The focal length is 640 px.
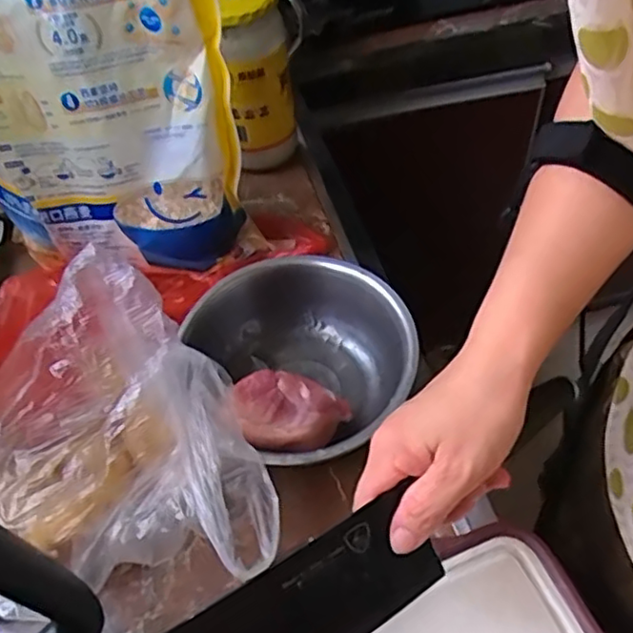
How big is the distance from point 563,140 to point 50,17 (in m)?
0.352

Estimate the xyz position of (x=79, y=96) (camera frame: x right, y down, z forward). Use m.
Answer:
(-0.175, -0.162, 0.474)

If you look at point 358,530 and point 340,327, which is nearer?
point 358,530

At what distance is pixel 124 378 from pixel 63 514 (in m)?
0.087

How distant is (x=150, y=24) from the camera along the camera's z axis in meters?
0.451

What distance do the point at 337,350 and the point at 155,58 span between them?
0.875 feet

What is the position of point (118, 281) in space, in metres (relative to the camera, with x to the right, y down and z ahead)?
(-0.128, -0.022, 0.414)

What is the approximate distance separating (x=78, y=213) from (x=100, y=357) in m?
0.191

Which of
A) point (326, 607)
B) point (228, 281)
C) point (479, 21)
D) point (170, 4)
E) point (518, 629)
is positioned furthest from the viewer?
point (479, 21)

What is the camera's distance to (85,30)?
1.472 ft

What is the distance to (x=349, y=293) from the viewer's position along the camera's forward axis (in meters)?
0.520

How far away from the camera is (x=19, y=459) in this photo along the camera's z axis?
404mm

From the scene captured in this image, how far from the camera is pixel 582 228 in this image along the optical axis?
334 mm

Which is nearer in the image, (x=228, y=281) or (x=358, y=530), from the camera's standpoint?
(x=358, y=530)

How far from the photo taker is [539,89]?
93.6cm

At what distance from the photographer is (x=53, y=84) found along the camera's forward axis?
1.542 ft

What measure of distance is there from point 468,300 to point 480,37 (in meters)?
0.381

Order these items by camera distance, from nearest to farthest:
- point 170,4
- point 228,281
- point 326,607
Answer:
1. point 326,607
2. point 170,4
3. point 228,281

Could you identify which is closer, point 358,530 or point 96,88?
point 358,530

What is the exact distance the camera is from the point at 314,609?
321mm

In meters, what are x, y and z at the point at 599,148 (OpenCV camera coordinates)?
(0.147, -0.087, 0.333)

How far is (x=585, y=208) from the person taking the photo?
0.335m

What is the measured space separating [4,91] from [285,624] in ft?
1.406
